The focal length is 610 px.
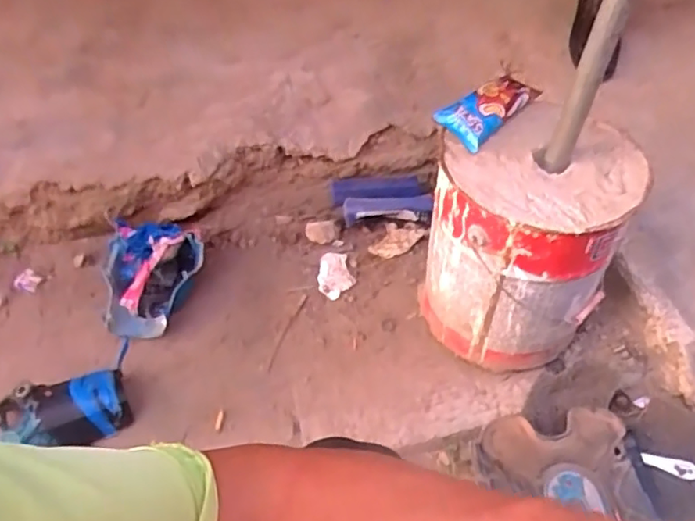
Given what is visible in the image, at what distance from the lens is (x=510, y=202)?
29.72 inches

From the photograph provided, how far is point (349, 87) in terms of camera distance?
1.256 meters

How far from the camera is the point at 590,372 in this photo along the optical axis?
937mm

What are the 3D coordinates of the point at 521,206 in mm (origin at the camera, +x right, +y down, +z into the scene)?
(221, -68, 751)

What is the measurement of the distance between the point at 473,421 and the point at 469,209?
370 millimetres

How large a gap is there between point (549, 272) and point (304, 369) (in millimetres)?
473

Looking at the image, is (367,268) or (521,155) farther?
(367,268)

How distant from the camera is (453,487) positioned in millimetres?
328

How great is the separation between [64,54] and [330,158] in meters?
0.525

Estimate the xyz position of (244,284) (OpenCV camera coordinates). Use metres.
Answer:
(-0.199, 0.048, 1.208)

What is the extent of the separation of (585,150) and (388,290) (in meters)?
0.465

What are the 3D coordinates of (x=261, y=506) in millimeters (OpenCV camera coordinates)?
(-46, 134, 336)

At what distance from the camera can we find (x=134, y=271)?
3.775 ft

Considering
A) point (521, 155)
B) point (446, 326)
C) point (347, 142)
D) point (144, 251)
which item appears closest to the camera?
point (521, 155)

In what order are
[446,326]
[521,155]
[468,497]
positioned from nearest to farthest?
[468,497]
[521,155]
[446,326]

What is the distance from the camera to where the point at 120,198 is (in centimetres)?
117.7

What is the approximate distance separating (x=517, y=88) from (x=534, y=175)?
193 mm

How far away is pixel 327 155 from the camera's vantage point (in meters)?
1.252

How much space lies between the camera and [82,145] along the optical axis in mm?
1175

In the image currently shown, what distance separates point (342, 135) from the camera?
1.334 metres

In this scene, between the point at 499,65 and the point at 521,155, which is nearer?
the point at 521,155

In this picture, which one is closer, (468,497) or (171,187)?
(468,497)

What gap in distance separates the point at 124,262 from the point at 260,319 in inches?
10.77
